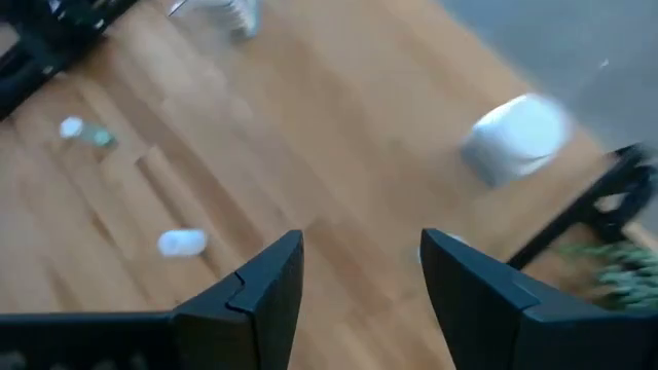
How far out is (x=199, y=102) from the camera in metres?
0.499

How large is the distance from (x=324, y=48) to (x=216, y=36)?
0.380ft

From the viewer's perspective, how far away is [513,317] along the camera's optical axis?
61 millimetres

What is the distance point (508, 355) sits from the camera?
63mm

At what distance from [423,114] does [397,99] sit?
0.028m

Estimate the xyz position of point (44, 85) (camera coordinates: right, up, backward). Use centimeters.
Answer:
(-47.7, 16.4, -54.0)

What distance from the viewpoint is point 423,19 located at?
0.313 meters

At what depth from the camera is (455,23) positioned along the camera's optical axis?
1.012 feet

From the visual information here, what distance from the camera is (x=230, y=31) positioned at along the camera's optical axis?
321mm

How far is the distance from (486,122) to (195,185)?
399mm

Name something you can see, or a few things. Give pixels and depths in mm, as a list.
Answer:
- white bottle (518, 138): 205 mm

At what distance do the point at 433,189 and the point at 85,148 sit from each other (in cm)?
52.8

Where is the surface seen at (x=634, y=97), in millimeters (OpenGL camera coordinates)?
(1089, 323, -1198)

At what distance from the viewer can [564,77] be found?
4.065 feet

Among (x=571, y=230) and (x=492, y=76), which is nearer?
(x=492, y=76)

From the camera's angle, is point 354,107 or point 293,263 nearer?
point 293,263

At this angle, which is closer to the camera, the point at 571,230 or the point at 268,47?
the point at 268,47

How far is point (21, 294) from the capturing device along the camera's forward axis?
0.490 meters
